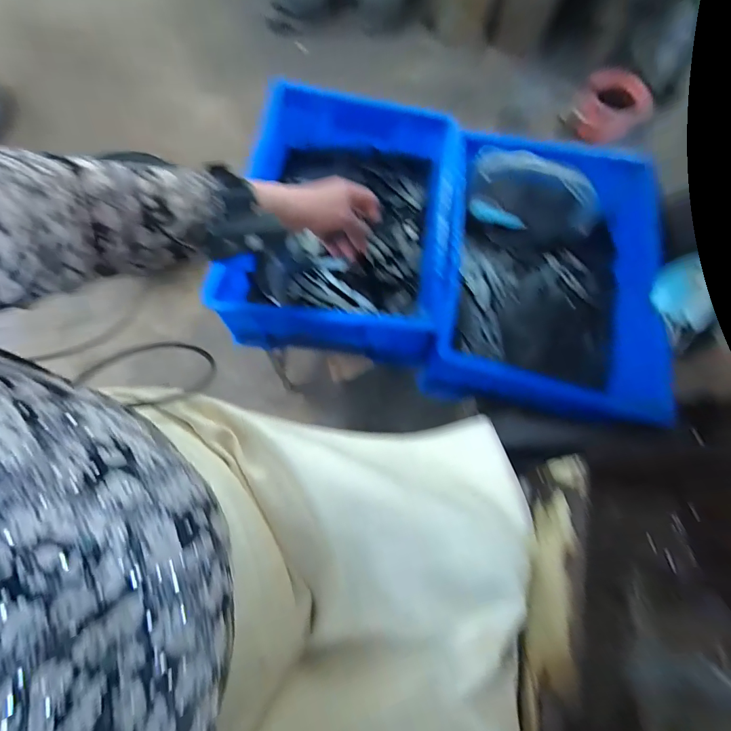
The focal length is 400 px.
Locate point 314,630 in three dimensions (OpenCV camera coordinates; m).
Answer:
(-0.050, 0.261, 0.395)

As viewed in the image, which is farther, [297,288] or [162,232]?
[297,288]

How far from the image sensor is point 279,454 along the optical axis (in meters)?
0.38

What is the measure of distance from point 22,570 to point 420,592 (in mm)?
348

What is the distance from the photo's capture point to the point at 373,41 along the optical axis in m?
1.84

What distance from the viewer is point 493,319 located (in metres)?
0.62

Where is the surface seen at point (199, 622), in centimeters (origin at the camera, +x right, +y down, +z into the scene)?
(-7.0, 10.8, 17.0)

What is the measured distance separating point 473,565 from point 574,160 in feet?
1.97

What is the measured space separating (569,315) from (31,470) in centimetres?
65.3

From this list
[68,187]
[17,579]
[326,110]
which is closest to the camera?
[17,579]

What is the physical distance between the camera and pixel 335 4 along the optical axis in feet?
5.81

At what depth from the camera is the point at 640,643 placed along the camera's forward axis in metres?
0.46

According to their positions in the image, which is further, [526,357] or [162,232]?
[526,357]

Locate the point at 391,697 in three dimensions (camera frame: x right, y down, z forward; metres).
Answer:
(0.024, 0.308, 0.374)

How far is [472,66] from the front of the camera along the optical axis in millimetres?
1767

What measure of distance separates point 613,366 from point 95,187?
0.62m

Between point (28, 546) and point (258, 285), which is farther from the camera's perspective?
point (258, 285)

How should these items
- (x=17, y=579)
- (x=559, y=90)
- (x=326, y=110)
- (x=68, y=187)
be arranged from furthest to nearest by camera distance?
(x=559, y=90), (x=326, y=110), (x=68, y=187), (x=17, y=579)

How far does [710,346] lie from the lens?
1.619ft

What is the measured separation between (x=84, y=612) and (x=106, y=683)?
0.03 m

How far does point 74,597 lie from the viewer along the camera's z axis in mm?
143

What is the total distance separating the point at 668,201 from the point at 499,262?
1.41 meters

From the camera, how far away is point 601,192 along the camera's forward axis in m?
0.63
